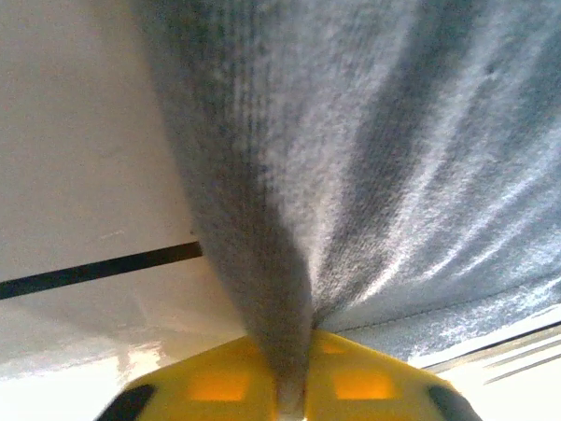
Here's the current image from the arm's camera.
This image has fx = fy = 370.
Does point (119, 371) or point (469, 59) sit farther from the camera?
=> Point (119, 371).
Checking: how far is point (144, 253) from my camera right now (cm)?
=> About 6.5 centimeters.
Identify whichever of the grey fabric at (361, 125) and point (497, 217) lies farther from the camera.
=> Point (497, 217).
